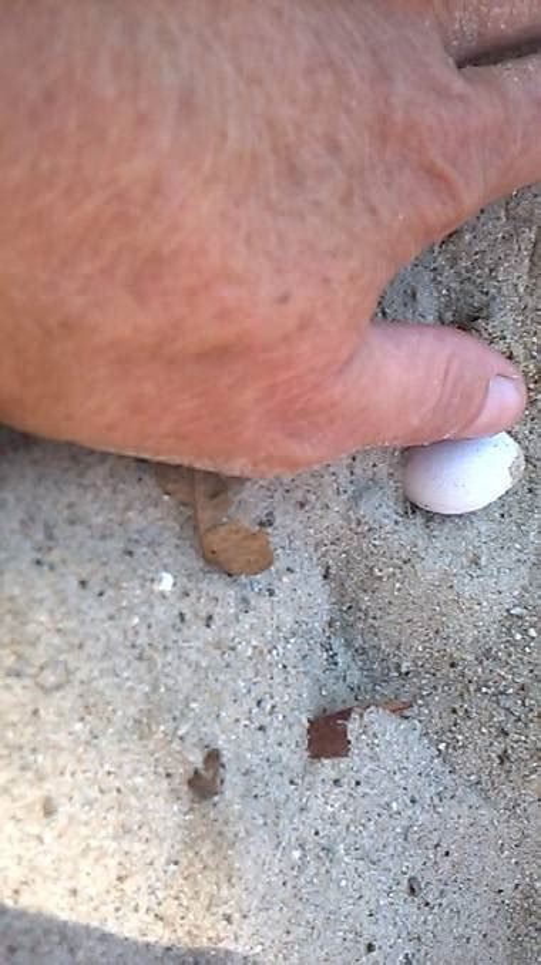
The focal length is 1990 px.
the white egg at column 461, row 473 width estimate: 1.8 cm.
direct distance the white egg at column 461, row 473–the brown leaf fragment at column 227, row 530: 6.7 cm.
the brown leaf fragment at column 227, row 530 actual length: 2.7 cm.
depth at the white egg at column 461, row 473: 49.6 cm.
physical length of the white egg at column 461, row 473: 3.1 cm.
